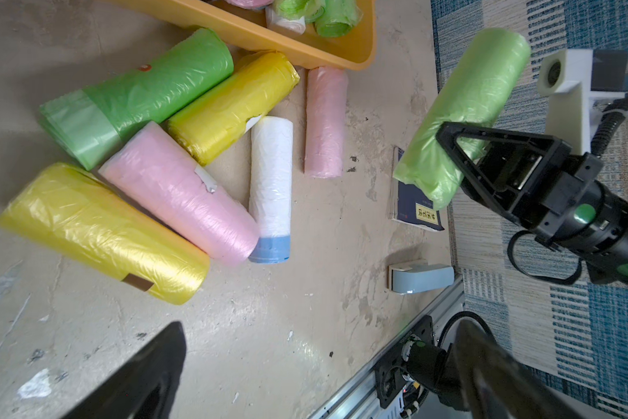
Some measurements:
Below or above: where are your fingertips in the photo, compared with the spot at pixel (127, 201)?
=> Below.
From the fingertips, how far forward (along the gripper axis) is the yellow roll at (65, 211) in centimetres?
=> Roughly 8.2 centimetres.
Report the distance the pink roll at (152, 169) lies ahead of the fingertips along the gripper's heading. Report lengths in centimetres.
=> Roughly 12.1 centimetres.
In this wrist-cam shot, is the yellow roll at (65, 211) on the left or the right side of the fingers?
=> Left.
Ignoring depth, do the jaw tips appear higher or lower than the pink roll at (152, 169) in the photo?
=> Lower.
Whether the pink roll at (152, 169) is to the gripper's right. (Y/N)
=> N.
